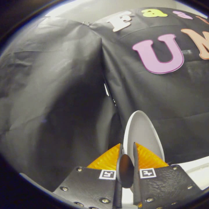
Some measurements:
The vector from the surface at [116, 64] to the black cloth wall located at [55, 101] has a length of 19.7 inches.
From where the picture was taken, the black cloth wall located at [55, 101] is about 13.1 inches away.
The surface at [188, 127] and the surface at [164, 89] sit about 14.2 inches from each other.
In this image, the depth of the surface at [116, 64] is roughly 24.4 inches.
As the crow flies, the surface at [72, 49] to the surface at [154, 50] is 20.3 inches.
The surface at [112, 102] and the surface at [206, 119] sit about 26.9 inches from each other.
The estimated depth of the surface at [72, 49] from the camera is 18.1 inches.
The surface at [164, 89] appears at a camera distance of 19.5 inches.
